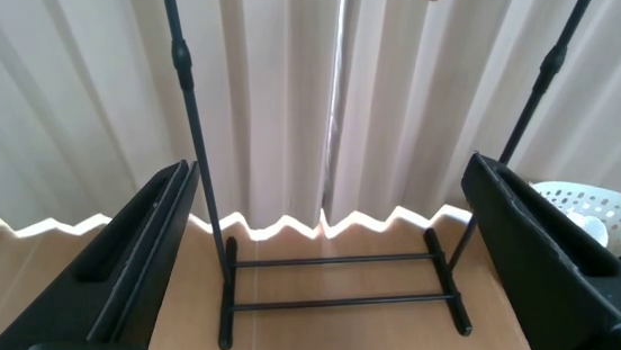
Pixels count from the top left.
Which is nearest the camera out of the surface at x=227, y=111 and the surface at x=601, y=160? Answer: The surface at x=227, y=111.
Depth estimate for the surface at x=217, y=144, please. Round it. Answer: 1.2 meters.
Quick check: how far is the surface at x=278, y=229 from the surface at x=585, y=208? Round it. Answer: 1.1 meters.
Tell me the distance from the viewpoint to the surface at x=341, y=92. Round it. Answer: 1.1 meters.
